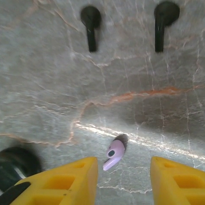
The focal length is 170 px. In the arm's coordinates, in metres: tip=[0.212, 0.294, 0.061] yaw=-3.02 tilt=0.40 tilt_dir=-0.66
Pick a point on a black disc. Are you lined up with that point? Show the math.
Black disc: pixel (15, 166)
Where the gripper would land: (139, 134)
Gap right in the image ≈ -0.112 m
Gap up in the image ≈ -0.036 m
Image right, in the arm's axes = (cos(yaw), sin(yaw)) = (cos(-3.02), sin(-3.02)) = (-0.993, -0.121)
Image up, in the arm's axes = (-sin(yaw), cos(yaw)) = (0.121, -0.993)
Move = gap right × image right + gap up × image up = -0.112 × (-0.993, -0.121) + (-0.036) × (0.121, -0.993) = (0.107, 0.049) m
New position = tip + move = (0.212, 0.294) + (0.107, 0.049) = (0.319, 0.343) m
Length of the move = √(0.107² + 0.049²) = 0.118 m
Lined up (within 0.02 m)? 0.118 ≥ 0.02, so no
